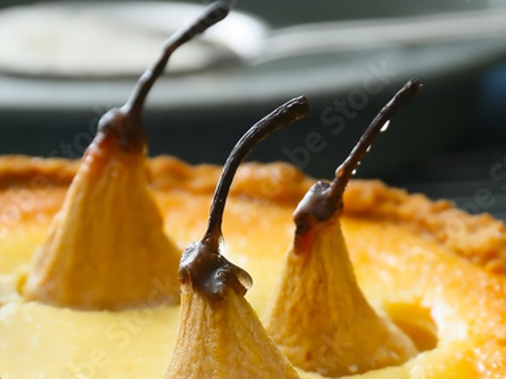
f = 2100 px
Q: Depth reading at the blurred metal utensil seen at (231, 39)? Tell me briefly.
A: Approximately 62.2 centimetres.
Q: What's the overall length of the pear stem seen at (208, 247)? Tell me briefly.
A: It's about 3.9 centimetres long.
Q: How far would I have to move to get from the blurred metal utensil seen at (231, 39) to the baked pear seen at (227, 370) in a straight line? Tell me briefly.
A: Around 25.7 centimetres.
